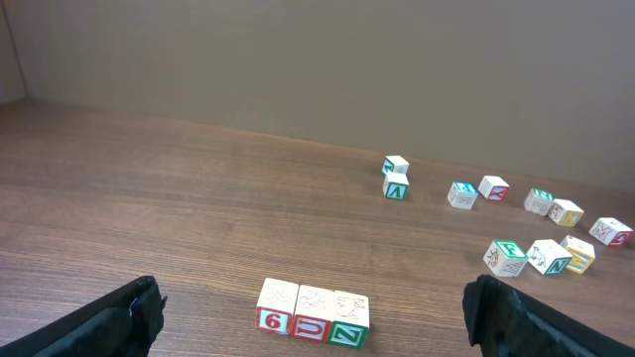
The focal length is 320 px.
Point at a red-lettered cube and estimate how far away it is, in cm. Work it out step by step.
Position in the image: (279, 293)
Opposite edges: (271, 331), (280, 281)
Size in pixels = √((280 − 271)² + (331 − 281)²) = 51 px
Physical size ≈ 4.0 cm
Distance = focal length × physical size / size in pixels = 320 × 4.0 / 51 = 25.1 cm
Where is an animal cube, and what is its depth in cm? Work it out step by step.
Position in the image: (550, 257)
Opposite edges: (537, 270), (557, 244)
Size in pixels = √((557 − 537)² + (270 − 244)²) = 33 px
Physical size ≈ 4.0 cm
Distance = focal length × physical size / size in pixels = 320 × 4.0 / 33 = 38.8 cm
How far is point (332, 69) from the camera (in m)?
0.556
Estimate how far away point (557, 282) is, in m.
0.378
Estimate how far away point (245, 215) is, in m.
0.392
